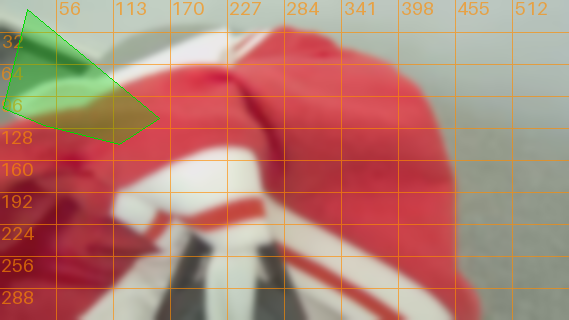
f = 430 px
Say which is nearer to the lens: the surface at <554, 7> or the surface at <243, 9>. the surface at <554, 7>
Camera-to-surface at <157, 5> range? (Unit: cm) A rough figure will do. approximately 51cm
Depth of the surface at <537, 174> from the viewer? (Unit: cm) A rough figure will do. approximately 25cm
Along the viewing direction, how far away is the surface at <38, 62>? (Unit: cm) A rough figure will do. approximately 70cm
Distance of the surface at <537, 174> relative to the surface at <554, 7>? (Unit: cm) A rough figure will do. approximately 18cm
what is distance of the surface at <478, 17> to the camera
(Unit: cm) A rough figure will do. approximately 39cm
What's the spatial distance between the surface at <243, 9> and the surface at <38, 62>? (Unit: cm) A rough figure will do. approximately 45cm
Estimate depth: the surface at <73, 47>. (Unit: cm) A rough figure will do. approximately 63cm
